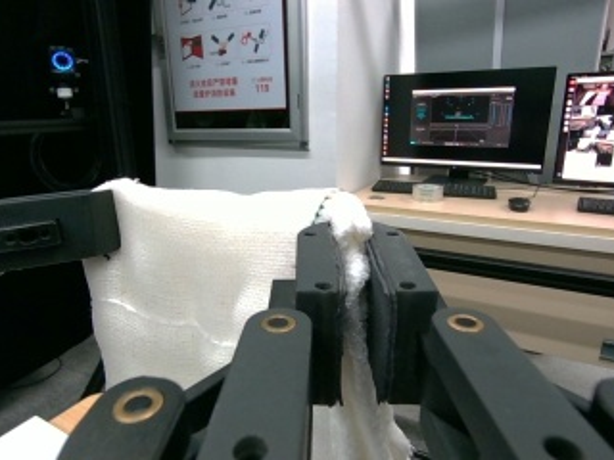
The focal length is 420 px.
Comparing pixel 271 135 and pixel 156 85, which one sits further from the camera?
pixel 156 85

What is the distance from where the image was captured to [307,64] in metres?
1.337

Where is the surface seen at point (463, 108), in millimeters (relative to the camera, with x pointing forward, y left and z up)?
(1528, -578, 450)

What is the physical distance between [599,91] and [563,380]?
1.072m

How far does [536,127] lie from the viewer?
1.422m

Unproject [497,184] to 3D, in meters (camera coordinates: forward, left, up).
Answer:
(1.571, -0.726, 0.172)

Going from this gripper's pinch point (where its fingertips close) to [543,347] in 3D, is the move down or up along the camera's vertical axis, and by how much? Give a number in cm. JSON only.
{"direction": "down", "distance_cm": 35.0}

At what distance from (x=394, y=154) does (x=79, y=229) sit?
165.3cm

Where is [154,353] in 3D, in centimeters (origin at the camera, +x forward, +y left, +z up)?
(16.7, 6.1, -5.0)

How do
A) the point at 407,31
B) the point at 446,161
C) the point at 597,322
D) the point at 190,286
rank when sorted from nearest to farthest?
the point at 190,286, the point at 597,322, the point at 446,161, the point at 407,31

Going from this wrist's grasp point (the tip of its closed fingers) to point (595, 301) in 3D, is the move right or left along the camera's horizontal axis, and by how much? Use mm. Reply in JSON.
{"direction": "right", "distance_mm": 793}

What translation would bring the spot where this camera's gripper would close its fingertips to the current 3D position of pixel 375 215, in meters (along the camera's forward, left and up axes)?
(1.248, -0.212, 0.053)

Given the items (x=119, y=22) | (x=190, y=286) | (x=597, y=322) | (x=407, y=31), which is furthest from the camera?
(x=407, y=31)

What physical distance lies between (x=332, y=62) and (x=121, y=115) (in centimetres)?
72.9

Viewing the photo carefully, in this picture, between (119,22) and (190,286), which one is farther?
(119,22)

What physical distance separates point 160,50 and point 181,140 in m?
0.343

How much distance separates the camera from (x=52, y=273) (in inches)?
62.70

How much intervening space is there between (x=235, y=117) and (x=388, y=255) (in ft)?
4.958

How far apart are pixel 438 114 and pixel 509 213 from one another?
544mm

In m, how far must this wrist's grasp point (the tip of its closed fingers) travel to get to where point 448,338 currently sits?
0.051

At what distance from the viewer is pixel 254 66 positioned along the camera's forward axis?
141.7 cm

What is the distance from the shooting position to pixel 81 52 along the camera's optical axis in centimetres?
139.3

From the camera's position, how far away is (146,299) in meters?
0.165

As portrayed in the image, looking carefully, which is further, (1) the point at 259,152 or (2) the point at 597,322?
(1) the point at 259,152

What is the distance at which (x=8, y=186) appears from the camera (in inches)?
51.53

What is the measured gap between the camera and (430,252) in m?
1.000

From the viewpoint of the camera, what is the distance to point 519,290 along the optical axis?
48.65 inches
